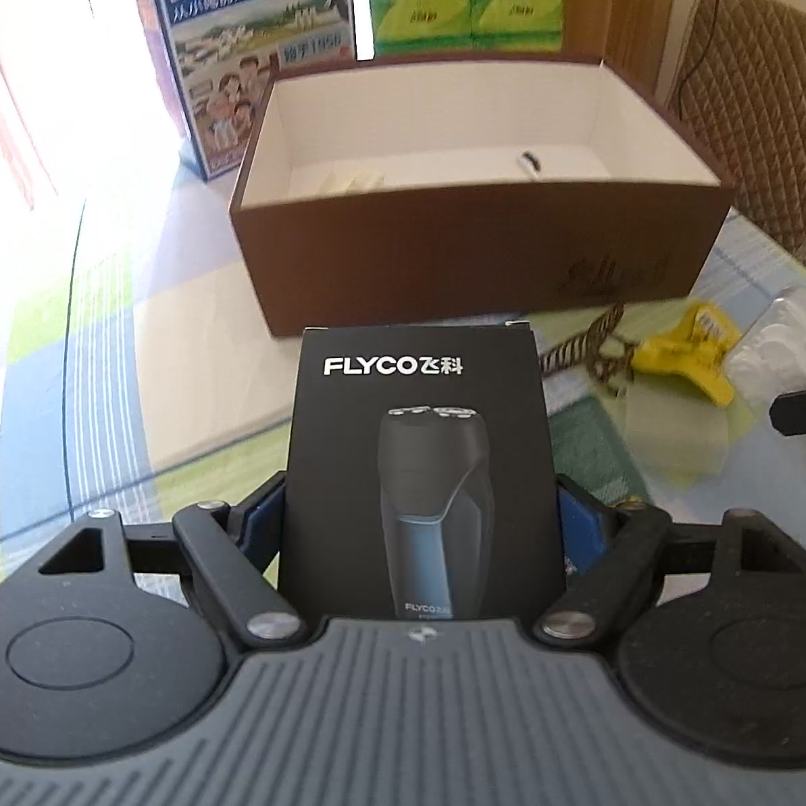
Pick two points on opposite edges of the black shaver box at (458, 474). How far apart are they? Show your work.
Physical size ≈ 7.5 cm
Edges: (287, 474), (554, 474)
Size in the image = 554 − 287 = 267 px
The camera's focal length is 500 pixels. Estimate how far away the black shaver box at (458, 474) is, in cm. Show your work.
Distance = focal length × physical size ÷ size in the image = 500 × 7.5 ÷ 267 = 14.0 cm
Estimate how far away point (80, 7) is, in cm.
92.1
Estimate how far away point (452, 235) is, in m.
0.307
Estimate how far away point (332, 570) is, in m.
0.122
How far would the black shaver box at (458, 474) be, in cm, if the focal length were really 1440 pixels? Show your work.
Distance = focal length × physical size ÷ size in the image = 1440 × 7.5 ÷ 267 = 40.4 cm
